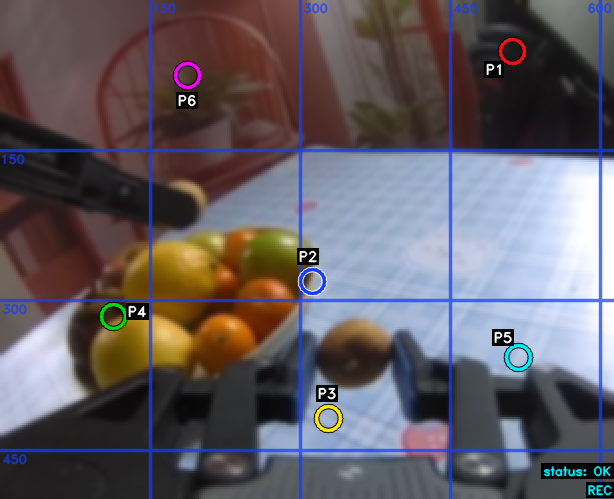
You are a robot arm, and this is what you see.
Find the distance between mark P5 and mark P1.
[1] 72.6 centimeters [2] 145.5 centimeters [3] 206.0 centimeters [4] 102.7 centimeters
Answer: [4]
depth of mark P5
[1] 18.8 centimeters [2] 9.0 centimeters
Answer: [1]
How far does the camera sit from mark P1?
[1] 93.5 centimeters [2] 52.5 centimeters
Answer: [1]
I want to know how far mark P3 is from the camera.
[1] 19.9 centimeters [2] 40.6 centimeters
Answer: [1]
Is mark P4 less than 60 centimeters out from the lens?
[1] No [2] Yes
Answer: [2]
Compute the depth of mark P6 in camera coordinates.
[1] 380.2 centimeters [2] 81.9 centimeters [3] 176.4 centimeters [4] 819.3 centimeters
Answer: [2]
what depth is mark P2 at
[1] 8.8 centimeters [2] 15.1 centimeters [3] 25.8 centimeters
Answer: [3]
